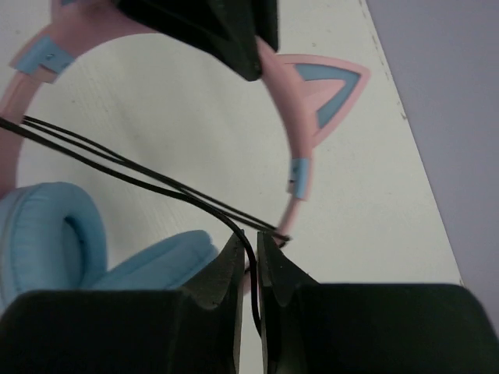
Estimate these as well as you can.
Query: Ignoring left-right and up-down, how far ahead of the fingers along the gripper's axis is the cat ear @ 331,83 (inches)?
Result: 3.0 in
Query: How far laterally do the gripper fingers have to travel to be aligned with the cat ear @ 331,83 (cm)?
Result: 4.7 cm right
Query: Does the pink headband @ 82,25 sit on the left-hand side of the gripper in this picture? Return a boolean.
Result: True
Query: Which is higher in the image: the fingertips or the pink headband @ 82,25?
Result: The pink headband @ 82,25
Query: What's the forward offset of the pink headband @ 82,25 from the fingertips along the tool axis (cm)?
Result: 8.2 cm
